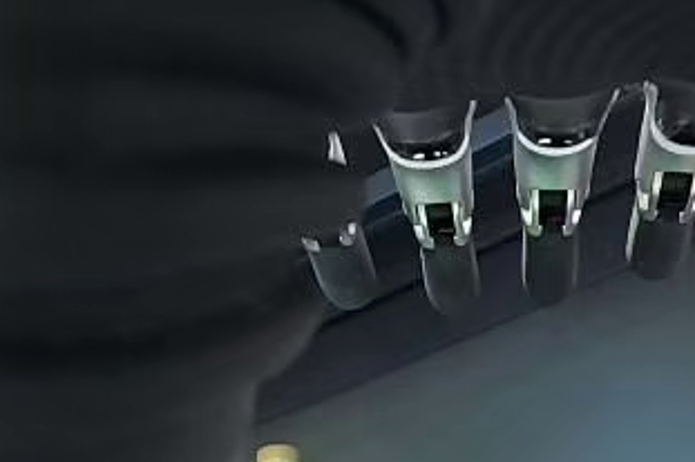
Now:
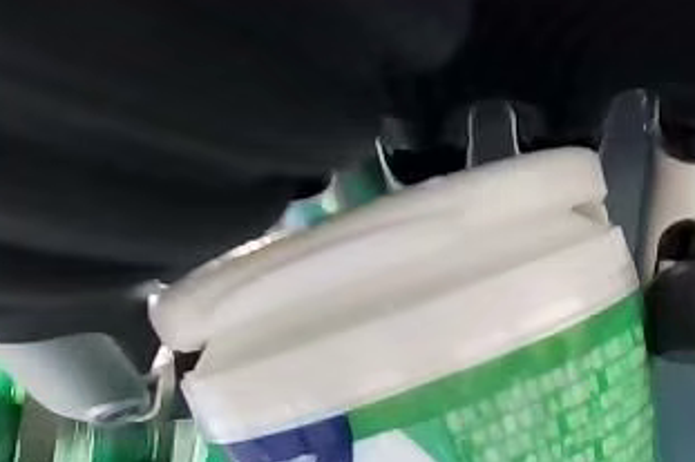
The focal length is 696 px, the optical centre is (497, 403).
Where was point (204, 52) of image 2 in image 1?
on the gripper
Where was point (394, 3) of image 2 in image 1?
on the gripper
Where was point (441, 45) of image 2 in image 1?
on the gripper
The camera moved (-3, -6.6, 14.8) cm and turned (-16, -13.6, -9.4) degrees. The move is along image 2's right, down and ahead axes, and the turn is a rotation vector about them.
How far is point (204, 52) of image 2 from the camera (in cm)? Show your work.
In image 1: it moves with the camera, so can't triangulate
Depth ≈ 6.0 cm
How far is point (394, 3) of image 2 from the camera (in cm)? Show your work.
In image 1: it moves with the camera, so can't triangulate
Depth ≈ 6.1 cm
